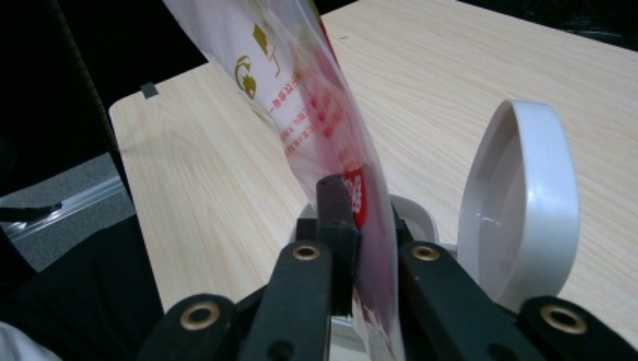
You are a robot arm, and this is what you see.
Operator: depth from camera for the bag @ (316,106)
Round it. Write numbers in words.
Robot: ten centimetres
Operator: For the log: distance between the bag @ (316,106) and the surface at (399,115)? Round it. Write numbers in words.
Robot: thirty centimetres
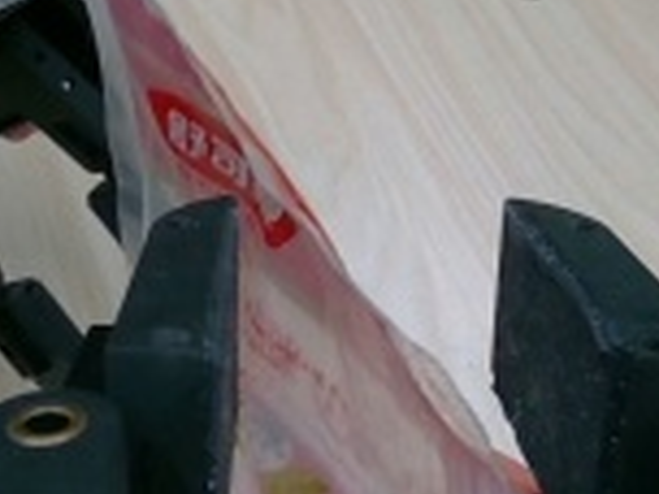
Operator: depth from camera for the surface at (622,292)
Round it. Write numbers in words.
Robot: eight centimetres
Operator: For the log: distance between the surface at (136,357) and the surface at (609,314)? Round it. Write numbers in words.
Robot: four centimetres
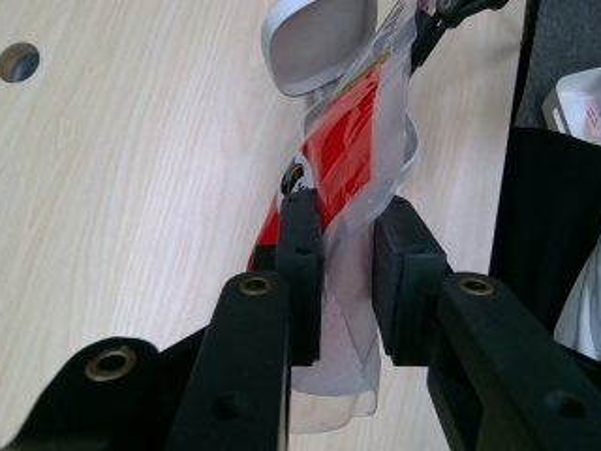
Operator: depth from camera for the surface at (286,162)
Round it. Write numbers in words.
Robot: thirty-nine centimetres
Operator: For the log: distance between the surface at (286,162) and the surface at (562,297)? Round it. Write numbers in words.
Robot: thirty-one centimetres
